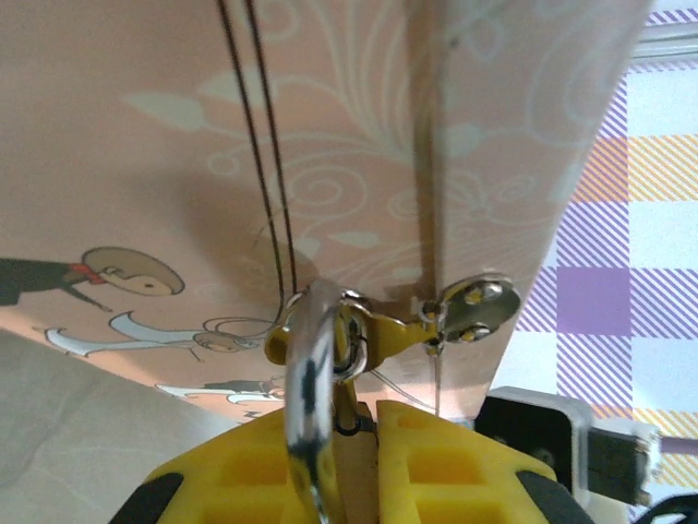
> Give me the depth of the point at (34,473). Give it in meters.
0.110 m
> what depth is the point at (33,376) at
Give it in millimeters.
109 mm
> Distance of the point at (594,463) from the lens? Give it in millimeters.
161 mm
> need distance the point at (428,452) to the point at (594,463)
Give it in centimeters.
13.1 cm
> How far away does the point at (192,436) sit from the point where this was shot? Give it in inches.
7.1 in
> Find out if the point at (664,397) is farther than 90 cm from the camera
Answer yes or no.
no
